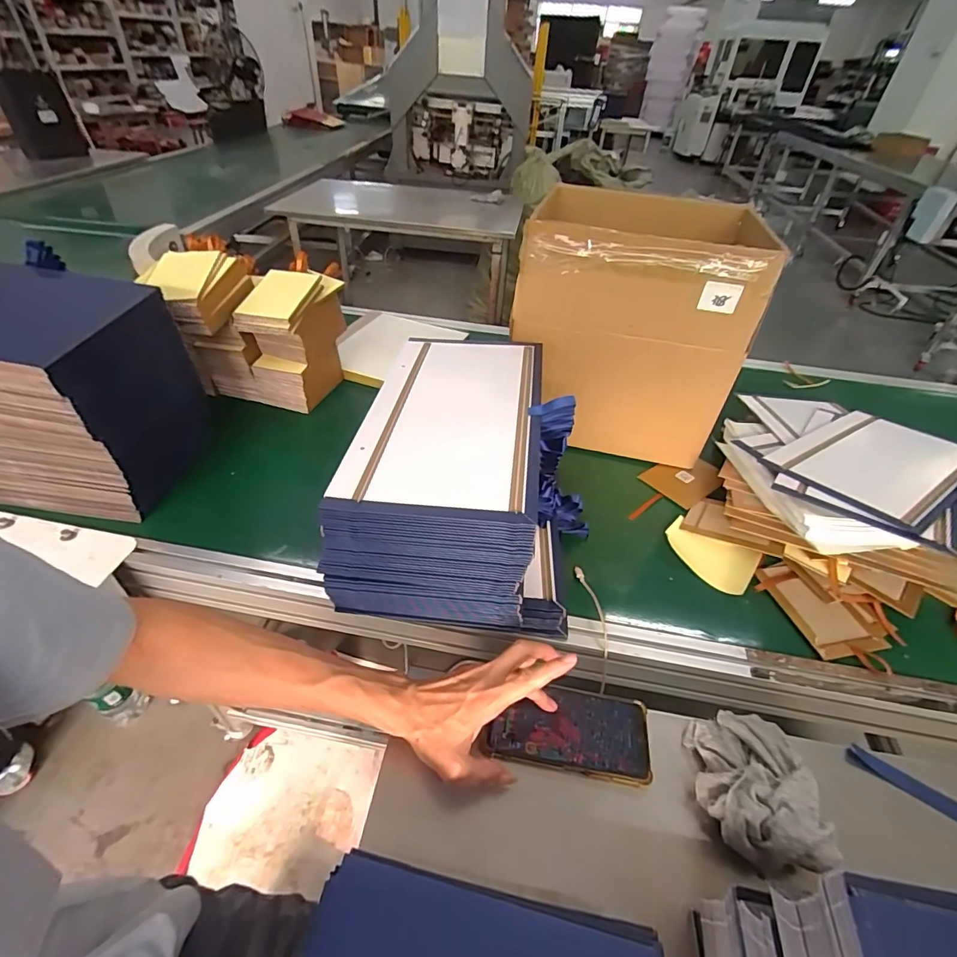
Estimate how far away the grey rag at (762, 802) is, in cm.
44.4
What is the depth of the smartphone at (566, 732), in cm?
48.2
